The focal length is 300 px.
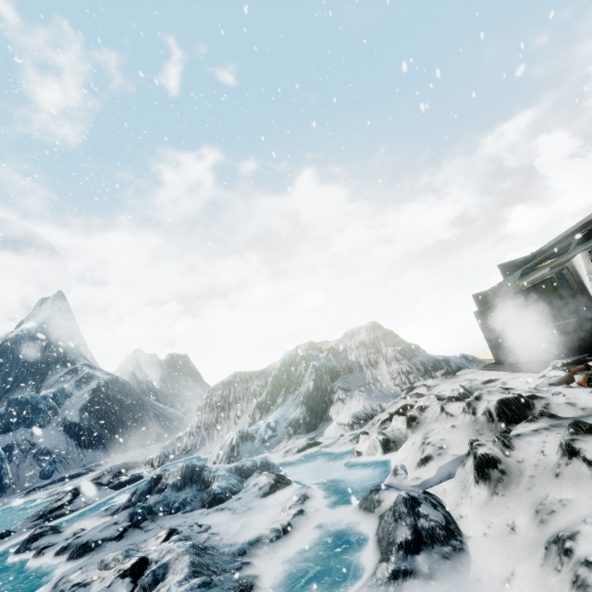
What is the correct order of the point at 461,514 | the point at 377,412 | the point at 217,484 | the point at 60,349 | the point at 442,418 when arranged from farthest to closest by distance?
the point at 60,349 → the point at 377,412 → the point at 217,484 → the point at 442,418 → the point at 461,514

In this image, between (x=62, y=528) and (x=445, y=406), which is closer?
(x=445, y=406)

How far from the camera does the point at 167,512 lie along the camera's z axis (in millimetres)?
8812

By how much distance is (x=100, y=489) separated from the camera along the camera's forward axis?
15250 millimetres

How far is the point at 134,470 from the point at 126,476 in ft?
16.0

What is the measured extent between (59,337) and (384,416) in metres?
63.0

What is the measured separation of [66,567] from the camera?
751cm

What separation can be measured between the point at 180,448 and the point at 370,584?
21.1 meters

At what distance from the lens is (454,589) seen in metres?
3.58

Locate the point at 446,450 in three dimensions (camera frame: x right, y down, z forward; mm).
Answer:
(3509, 3595, 6910)

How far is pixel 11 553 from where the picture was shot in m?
10.2

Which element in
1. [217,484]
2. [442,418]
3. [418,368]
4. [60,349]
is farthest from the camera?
[60,349]

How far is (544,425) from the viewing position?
5.37 metres

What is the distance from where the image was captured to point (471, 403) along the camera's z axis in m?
7.59

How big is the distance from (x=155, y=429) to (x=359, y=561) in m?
42.1

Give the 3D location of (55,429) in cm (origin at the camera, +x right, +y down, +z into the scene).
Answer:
(-2826, 1573, 3484)

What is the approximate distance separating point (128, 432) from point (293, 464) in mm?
35251

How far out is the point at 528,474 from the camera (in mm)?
4426

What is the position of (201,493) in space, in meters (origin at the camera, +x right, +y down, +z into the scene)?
(-3.03, 6.31, 9.45)

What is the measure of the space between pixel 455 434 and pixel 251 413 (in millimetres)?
17500

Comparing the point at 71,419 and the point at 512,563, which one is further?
the point at 71,419

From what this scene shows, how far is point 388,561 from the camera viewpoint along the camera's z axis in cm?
412

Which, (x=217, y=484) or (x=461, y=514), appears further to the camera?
(x=217, y=484)
